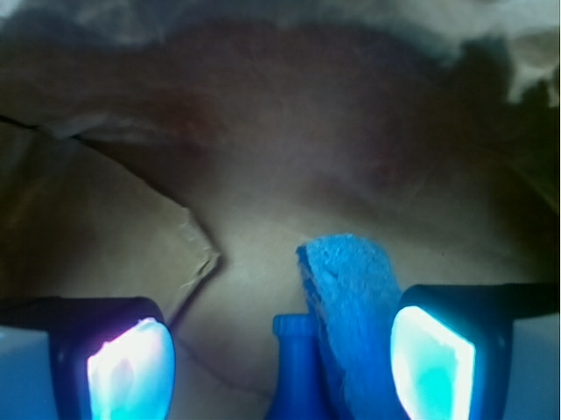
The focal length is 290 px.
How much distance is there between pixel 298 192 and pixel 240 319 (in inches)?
2.11

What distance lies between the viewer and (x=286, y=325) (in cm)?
9.1

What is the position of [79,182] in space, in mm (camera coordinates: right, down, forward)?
(-87, -15, 130)

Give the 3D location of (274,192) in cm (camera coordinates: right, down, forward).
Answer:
(0.3, -0.8, 11.6)

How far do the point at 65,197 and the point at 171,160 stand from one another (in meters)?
0.055

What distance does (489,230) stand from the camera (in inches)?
3.88

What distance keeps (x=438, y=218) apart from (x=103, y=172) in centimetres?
14.0

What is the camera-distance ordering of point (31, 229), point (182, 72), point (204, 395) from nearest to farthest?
point (182, 72), point (204, 395), point (31, 229)

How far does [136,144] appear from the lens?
12.9cm

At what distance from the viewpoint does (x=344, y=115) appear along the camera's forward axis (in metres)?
0.094

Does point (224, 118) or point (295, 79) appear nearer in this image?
point (295, 79)

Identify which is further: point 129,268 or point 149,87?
point 129,268

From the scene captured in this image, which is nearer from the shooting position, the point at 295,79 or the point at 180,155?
the point at 295,79

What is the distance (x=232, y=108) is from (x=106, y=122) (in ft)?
0.189

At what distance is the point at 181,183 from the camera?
0.123m

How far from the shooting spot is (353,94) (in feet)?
0.282

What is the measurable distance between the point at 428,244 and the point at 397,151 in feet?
0.117

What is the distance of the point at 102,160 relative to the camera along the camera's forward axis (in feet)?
0.424

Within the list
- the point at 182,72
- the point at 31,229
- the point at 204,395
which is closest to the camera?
the point at 182,72

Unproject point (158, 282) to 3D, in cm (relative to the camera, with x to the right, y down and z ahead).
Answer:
(-4.3, 2.7, 11.5)

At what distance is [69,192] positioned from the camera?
0.428 feet

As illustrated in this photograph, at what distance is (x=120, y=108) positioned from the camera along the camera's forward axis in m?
0.109

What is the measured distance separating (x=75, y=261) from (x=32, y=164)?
1.84 inches
